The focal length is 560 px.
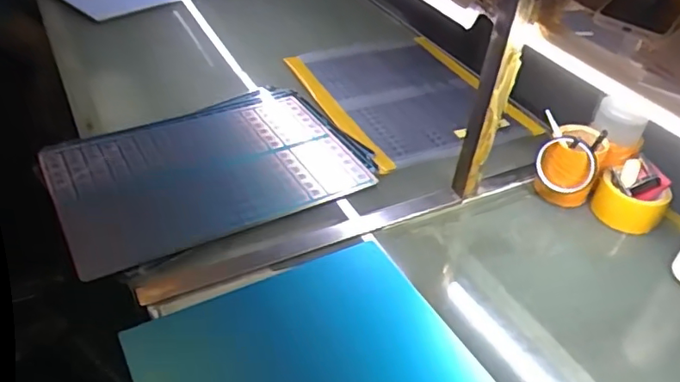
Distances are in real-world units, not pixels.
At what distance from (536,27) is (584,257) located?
354 millimetres

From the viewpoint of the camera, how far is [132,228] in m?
0.732

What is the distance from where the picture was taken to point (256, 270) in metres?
0.701

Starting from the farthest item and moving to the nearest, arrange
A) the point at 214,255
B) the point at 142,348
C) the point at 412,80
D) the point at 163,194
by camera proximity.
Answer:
1. the point at 412,80
2. the point at 163,194
3. the point at 214,255
4. the point at 142,348

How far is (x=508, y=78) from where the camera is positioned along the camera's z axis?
732 millimetres

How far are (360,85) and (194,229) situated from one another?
0.436 meters

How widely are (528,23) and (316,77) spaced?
425 millimetres

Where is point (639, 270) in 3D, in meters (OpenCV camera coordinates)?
(0.429, 0.114, 0.800)

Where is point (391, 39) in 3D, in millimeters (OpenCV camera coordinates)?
(107, -318, 1171)

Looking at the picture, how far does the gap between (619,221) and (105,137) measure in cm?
77.2

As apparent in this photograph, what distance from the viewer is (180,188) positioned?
79.0 cm

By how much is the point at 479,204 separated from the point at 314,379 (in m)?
0.371

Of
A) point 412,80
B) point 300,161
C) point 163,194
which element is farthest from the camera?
point 412,80

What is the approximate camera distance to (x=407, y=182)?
864 millimetres

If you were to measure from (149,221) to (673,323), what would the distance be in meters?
0.734

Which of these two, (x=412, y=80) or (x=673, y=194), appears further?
(x=412, y=80)

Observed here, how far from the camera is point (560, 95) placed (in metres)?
0.838

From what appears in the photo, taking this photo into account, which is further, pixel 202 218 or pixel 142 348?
pixel 202 218

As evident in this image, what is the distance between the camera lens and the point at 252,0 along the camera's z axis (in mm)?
1230

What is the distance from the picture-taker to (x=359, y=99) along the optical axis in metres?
1.004

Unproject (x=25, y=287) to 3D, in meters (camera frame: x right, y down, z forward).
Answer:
(-0.696, 0.214, 1.237)

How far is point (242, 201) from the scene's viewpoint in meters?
0.778

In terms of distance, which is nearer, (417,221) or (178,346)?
(178,346)
